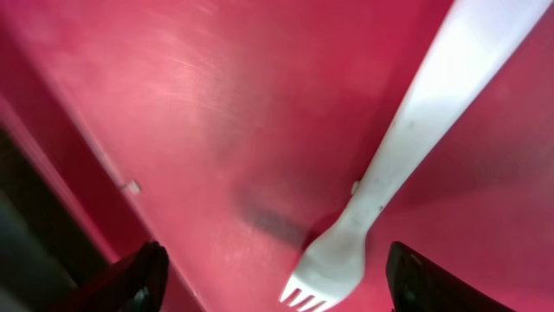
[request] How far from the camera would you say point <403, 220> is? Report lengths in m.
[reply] 0.114 metres
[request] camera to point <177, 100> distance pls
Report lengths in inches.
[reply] 4.5 inches
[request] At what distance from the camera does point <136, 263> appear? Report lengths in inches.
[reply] 3.0 inches
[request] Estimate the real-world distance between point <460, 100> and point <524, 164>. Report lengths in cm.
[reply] 3.6 centimetres
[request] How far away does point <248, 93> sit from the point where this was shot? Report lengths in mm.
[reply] 107 millimetres
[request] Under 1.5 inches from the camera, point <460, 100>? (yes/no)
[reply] no
